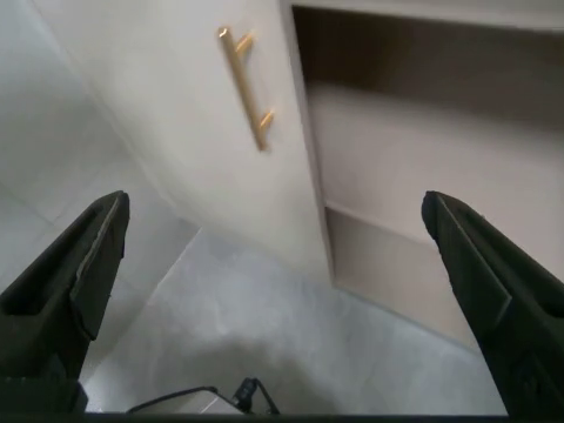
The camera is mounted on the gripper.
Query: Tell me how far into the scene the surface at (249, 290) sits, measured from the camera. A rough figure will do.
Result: about 942 mm
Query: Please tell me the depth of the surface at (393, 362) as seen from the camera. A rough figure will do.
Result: about 805 mm
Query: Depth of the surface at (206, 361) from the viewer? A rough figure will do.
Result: about 884 mm
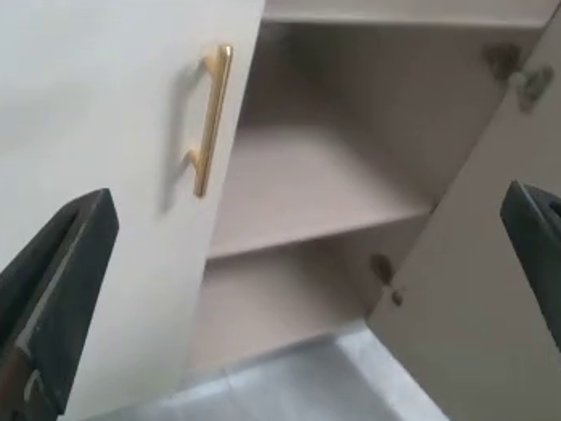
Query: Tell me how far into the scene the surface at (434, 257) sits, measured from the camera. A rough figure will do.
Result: about 810 mm
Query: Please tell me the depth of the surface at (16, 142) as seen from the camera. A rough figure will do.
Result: about 380 mm
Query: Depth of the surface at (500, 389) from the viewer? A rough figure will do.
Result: about 778 mm
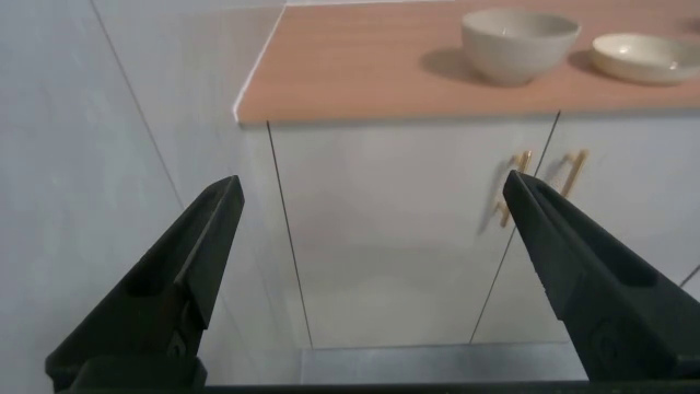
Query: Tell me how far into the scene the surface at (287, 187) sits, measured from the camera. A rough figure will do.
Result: about 537 mm
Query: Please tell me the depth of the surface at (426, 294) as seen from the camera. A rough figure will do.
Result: about 756 mm
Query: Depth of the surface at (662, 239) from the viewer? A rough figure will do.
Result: about 657 mm
